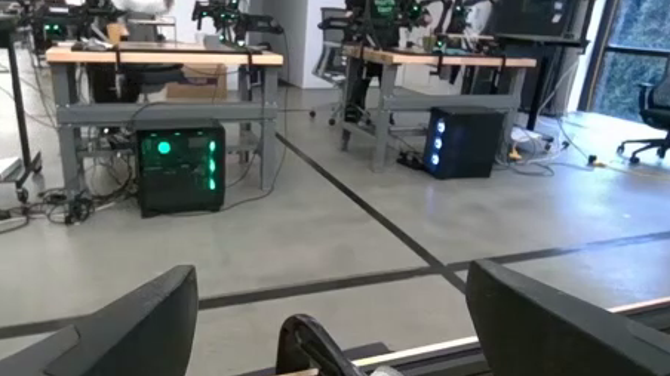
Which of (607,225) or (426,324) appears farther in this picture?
(607,225)

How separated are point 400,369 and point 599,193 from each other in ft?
11.471

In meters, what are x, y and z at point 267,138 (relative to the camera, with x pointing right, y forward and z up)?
(-0.409, 2.852, 0.294)

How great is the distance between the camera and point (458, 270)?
7.246 feet

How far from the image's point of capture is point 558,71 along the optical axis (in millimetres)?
4178

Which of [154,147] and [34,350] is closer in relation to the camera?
[34,350]

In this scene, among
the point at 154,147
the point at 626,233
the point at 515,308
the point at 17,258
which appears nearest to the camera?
the point at 515,308

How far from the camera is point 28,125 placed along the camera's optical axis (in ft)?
10.561

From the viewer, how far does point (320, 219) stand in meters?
2.563

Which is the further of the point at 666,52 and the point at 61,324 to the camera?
the point at 666,52

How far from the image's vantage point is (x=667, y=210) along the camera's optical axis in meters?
3.159

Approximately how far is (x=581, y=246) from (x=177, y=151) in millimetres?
2122

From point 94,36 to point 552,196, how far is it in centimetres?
294.5

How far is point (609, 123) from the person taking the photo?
5.048 metres

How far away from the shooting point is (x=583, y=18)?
3.951 m

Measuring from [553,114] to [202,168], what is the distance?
399.9cm

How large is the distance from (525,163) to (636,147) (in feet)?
4.113

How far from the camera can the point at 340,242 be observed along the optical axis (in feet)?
7.686

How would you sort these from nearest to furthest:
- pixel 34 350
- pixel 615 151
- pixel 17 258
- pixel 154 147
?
pixel 34 350
pixel 17 258
pixel 154 147
pixel 615 151

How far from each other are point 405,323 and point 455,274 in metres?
0.476

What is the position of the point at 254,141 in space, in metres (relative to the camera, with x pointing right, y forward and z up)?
(-0.534, 3.110, 0.303)

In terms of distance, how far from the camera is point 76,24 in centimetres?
246.8

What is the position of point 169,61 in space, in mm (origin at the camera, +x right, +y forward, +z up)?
(-823, 2324, 629)
